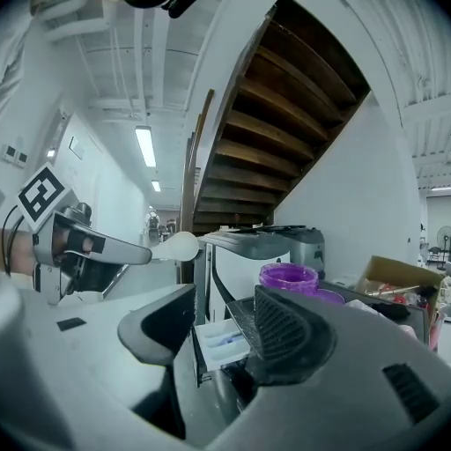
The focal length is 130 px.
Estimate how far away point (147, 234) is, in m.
4.032
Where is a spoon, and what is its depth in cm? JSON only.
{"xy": [175, 247], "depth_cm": 20.3}
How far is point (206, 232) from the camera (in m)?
2.082
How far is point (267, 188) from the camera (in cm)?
178.3
